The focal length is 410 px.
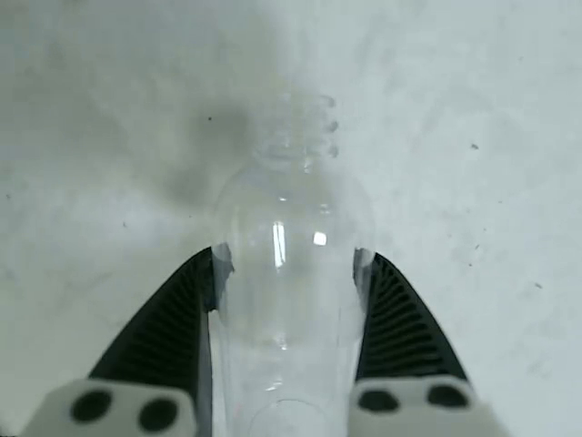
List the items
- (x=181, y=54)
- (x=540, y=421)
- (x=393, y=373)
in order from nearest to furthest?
1. (x=393, y=373)
2. (x=181, y=54)
3. (x=540, y=421)

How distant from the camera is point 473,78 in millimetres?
128

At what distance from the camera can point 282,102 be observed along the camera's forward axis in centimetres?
12.7

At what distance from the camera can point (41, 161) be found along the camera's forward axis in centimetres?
13.0

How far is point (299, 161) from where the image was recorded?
13.5cm

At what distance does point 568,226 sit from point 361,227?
0.251ft

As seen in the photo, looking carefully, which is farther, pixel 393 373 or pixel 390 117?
pixel 390 117

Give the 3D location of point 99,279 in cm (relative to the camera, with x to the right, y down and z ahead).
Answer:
(-7.1, 2.2, 14.7)

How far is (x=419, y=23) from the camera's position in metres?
0.121

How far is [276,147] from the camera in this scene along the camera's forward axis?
133 millimetres

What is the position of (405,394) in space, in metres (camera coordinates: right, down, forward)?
(0.020, 0.034, 0.078)

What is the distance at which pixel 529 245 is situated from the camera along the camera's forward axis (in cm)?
15.2

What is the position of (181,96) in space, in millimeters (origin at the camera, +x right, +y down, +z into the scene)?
(-36, -37, 125)

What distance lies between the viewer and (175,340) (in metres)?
0.095

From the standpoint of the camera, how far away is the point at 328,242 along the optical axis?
14.0cm

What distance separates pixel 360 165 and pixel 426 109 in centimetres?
2.7

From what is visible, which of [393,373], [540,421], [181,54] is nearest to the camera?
[393,373]

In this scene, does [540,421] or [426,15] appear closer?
[426,15]

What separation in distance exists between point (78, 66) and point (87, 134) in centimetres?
2.0

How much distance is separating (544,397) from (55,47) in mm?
229

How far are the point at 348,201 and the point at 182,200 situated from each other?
0.185 feet

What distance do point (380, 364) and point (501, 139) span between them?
0.089 meters

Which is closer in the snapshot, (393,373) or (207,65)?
(393,373)
